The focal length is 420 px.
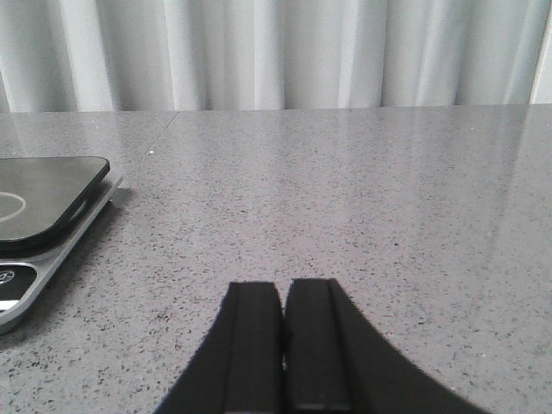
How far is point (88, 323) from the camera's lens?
24.5cm

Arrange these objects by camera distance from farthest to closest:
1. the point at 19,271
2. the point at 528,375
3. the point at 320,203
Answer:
1. the point at 320,203
2. the point at 19,271
3. the point at 528,375

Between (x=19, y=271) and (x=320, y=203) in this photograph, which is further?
(x=320, y=203)

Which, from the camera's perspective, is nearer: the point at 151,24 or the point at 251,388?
the point at 251,388

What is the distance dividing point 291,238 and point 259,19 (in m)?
0.44

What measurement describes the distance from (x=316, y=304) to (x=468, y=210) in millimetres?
312

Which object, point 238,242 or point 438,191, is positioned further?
point 438,191

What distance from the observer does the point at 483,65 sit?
696 mm

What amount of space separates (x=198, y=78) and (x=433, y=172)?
42.0cm

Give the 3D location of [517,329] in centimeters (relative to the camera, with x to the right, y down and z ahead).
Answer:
(13.6, 7.4, 23.9)

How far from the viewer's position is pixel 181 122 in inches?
24.25

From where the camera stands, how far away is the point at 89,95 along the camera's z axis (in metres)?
0.70

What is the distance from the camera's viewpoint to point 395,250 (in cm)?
30.9

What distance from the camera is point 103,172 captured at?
356mm

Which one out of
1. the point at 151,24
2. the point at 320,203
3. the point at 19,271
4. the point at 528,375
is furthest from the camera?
the point at 151,24

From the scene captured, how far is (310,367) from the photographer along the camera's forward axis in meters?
0.08

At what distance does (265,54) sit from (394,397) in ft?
2.15

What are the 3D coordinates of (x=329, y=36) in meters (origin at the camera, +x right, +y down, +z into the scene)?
(0.090, -0.255, 0.680)

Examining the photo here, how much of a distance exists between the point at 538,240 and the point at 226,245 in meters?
0.23

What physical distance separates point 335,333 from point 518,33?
0.74 metres

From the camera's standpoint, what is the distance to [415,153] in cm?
49.3

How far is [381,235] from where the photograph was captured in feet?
1.07

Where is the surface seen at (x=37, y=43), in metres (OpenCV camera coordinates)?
(-0.377, -0.245, 0.685)
